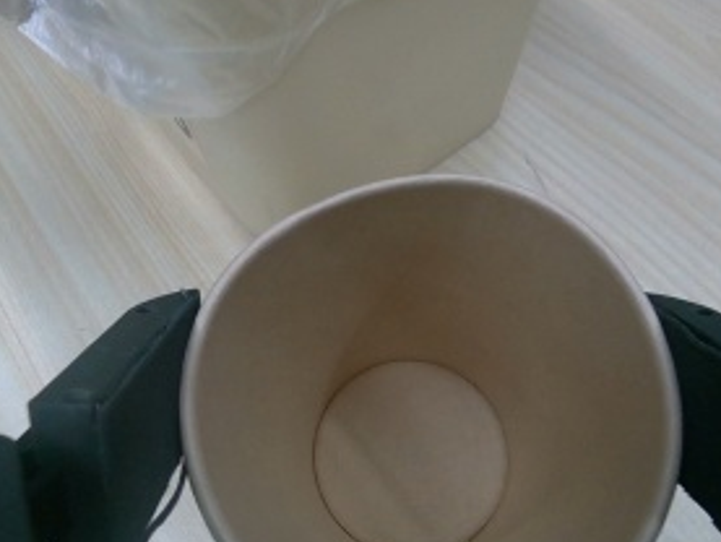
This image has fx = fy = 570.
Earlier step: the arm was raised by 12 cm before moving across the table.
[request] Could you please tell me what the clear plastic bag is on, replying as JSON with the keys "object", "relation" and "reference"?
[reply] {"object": "clear plastic bag", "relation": "on", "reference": "pale cream container"}
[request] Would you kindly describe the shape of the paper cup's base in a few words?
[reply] Round, like a circle
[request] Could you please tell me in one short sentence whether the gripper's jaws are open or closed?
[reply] The gripper's jaws are open, one on each side of the cup.
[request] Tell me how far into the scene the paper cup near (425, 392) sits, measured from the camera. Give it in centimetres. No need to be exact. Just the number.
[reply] 15
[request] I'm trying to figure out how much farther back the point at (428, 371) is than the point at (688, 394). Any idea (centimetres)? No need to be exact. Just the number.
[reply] 7
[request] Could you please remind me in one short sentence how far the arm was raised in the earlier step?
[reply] The arm was raised by 12 cm.
